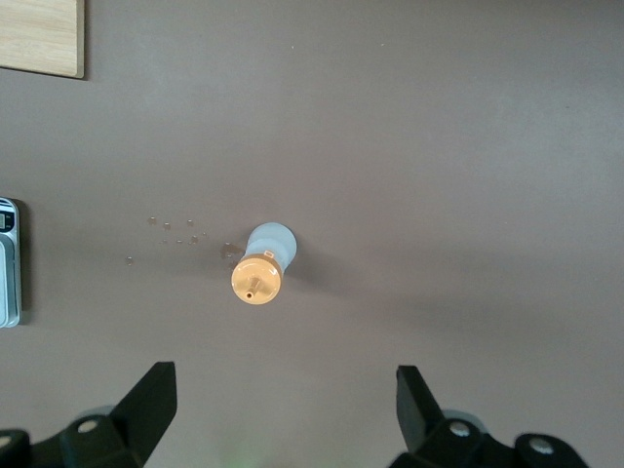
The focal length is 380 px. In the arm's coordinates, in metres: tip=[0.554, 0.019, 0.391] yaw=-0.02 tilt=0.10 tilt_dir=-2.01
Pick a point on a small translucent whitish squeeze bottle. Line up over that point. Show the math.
Small translucent whitish squeeze bottle: pixel (271, 246)
Going straight down, the gripper lands at: (314, 221)
Offset right in the picture ~ -0.050 m
Offset up in the picture ~ -0.013 m
Picture right, in the arm's axes = (cos(yaw), sin(yaw)) = (cos(-0.02), sin(-0.02)) = (1.000, -0.020)
Picture up, in the arm's axes = (-sin(yaw), cos(yaw)) = (0.020, 1.000)
Move = offset right * picture right + offset up * picture up = -0.050 * (1.000, -0.020) + (-0.013) * (0.020, 1.000) = (-0.050, -0.012) m
New position = tip + move = (0.554, 0.019) + (-0.050, -0.012) = (0.504, 0.007) m
Distance to move = sqrt((-0.050)**2 + (-0.012)**2) = 0.051 m
Lined up already (within 0.02 m)? 0.051 >= 0.02, so no
